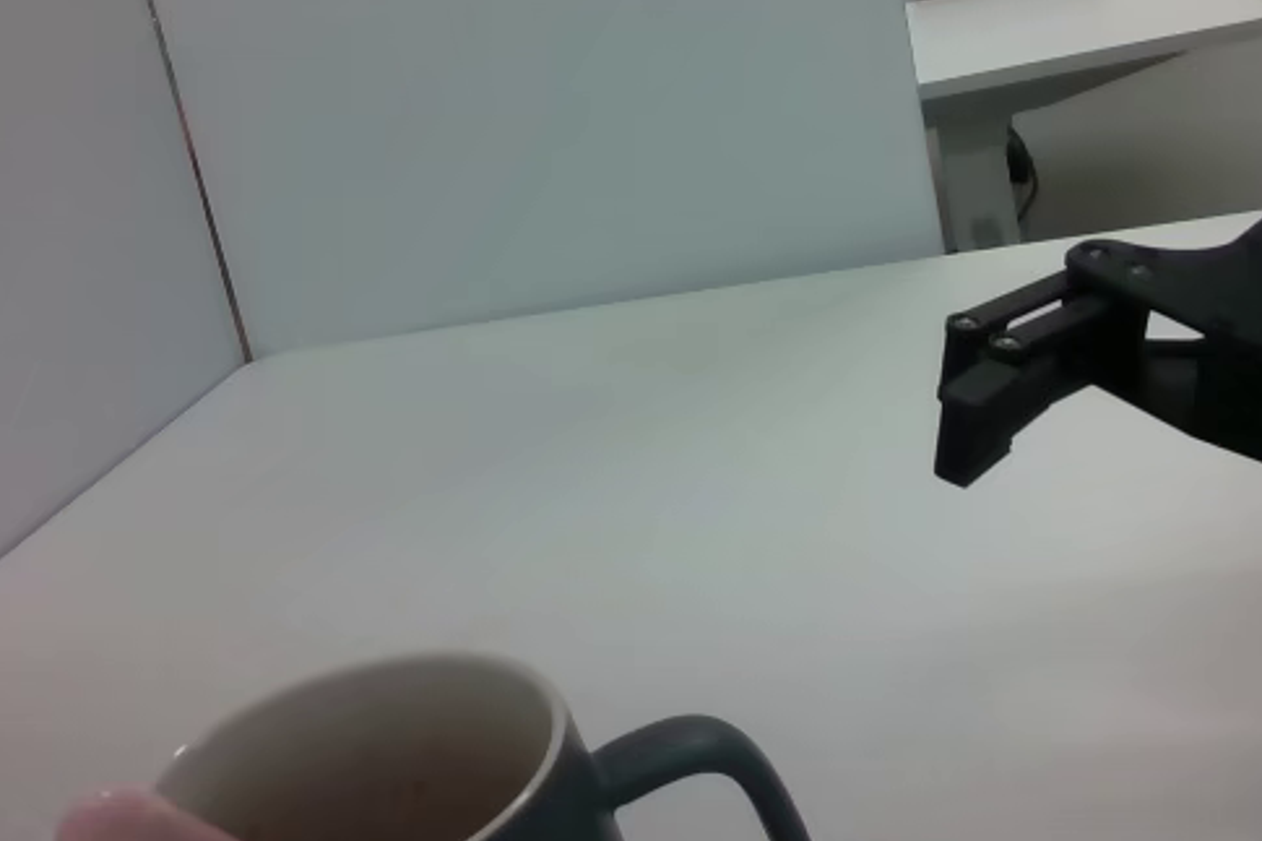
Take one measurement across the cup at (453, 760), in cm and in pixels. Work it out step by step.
Actual size ≈ 10.7 cm
Opposite edges: (173, 760), (766, 760)
Size in pixels = 766 − 173 = 593 px
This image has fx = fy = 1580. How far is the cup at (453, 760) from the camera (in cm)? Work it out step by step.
Distance from the camera = focal length × actual size ÷ size in pixels = 1580 × 10.7 ÷ 593 = 28.5 cm
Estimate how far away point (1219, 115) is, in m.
2.172
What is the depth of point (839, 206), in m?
0.803
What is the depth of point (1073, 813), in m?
0.354
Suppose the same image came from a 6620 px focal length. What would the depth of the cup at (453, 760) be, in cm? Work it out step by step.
Distance from the camera = focal length × actual size ÷ size in pixels = 6620 × 10.7 ÷ 593 = 119.5 cm
